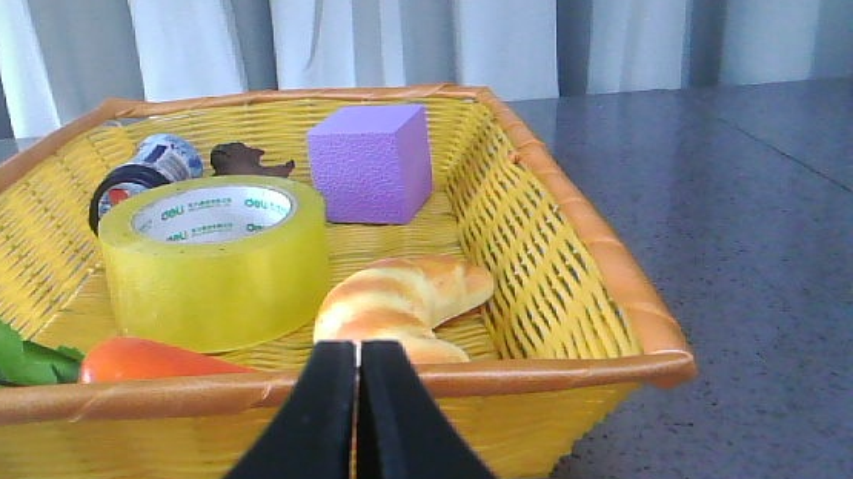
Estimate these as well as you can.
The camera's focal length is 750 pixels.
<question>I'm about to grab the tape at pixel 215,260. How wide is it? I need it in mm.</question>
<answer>That'd be about 104 mm.</answer>
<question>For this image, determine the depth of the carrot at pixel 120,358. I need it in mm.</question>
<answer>It's about 264 mm away.</answer>
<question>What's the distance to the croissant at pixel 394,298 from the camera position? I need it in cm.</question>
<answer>Close to 30.4 cm.</answer>
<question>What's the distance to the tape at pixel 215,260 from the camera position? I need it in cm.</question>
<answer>Estimated at 33.2 cm.</answer>
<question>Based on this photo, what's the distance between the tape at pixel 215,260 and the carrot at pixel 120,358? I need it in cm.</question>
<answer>7.7 cm or so.</answer>
